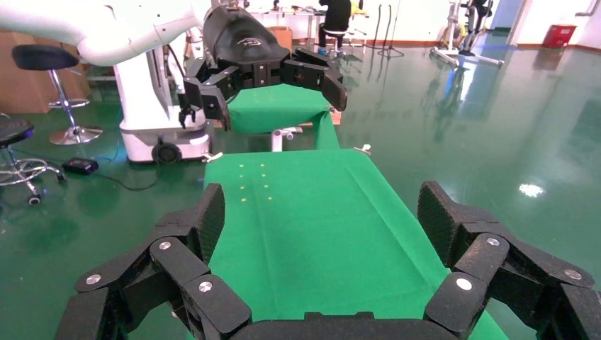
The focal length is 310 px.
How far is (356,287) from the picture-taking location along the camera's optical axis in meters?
0.64

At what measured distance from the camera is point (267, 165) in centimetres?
104.7

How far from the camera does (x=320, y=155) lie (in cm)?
110.4

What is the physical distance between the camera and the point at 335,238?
0.76 metres

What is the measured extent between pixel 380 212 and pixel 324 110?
809 millimetres

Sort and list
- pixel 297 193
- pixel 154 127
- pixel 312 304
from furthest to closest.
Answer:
pixel 154 127 → pixel 297 193 → pixel 312 304

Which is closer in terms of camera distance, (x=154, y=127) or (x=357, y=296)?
(x=357, y=296)

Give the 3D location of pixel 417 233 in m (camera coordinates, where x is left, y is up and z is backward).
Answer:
(-0.289, -0.152, -0.779)

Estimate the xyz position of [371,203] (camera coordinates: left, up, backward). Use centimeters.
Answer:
(-19.6, -8.6, -87.8)

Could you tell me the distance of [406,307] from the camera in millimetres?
598

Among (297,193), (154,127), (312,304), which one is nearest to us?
(312,304)

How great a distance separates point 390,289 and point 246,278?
0.997ft

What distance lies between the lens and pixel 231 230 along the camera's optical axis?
30.67 inches

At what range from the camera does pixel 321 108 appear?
1516 mm

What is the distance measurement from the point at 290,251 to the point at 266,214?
14.9 cm

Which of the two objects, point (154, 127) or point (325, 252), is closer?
point (325, 252)

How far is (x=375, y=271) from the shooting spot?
2.218ft

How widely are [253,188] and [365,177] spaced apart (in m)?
0.36

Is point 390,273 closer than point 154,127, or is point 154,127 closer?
point 390,273

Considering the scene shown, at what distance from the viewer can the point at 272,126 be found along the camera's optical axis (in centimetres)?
153.0

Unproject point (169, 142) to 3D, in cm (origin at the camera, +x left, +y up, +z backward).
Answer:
(89.6, 21.1, -206.9)

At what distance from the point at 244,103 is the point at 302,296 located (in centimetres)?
112.7

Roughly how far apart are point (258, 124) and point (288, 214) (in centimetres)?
78.4
